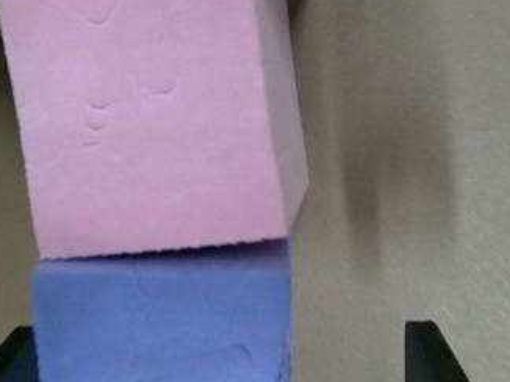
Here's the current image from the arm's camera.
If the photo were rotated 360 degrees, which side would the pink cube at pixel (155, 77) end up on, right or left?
left
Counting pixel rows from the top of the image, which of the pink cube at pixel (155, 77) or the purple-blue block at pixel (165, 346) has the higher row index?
the purple-blue block
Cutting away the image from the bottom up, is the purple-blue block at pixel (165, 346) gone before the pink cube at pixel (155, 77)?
yes
